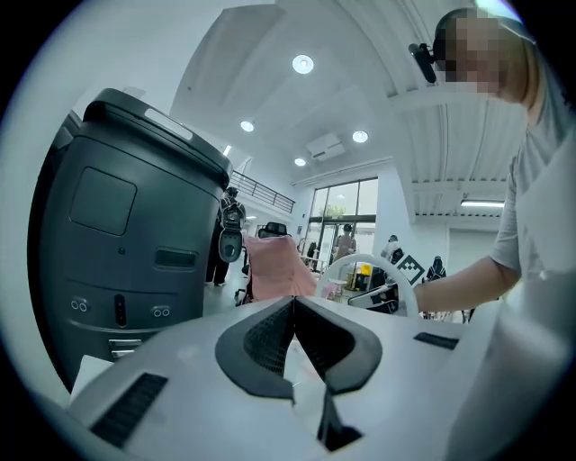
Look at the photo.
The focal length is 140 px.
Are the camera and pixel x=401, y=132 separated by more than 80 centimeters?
Yes.

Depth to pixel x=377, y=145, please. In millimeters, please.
That's 3846 millimeters.

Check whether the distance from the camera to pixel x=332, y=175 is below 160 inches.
No.

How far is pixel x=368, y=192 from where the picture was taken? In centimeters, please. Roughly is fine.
Estimated at 491 centimeters.

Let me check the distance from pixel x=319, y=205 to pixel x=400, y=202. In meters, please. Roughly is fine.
I'd say 3.63 meters.

